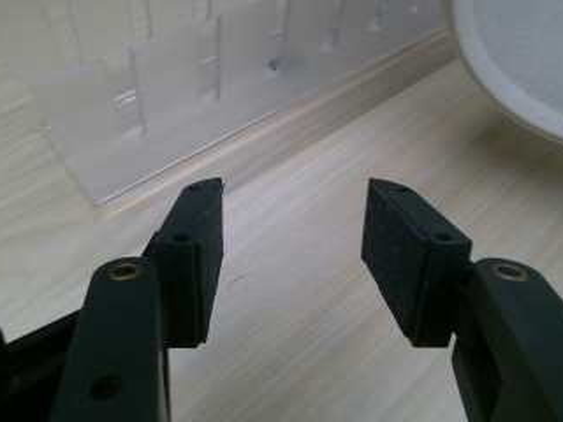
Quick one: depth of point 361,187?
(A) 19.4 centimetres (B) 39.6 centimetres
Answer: (A) 19.4 centimetres
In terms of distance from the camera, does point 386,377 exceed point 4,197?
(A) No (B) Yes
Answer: (A) No
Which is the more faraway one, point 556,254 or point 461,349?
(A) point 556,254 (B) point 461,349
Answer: (A) point 556,254
